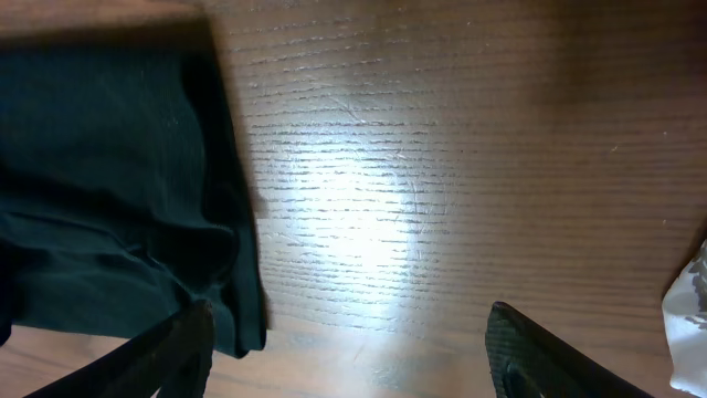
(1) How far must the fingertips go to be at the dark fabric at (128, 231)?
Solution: Roughly 12.5 centimetres.
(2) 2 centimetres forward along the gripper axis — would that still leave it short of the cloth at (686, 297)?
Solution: Yep.
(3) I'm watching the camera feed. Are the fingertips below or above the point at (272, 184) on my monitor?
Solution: Below.
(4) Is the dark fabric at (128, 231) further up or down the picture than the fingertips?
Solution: Up.
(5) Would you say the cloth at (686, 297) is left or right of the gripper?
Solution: Right.
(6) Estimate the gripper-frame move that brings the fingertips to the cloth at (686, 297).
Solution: 14.0 centimetres right / 2.9 centimetres down / 4.7 centimetres forward.
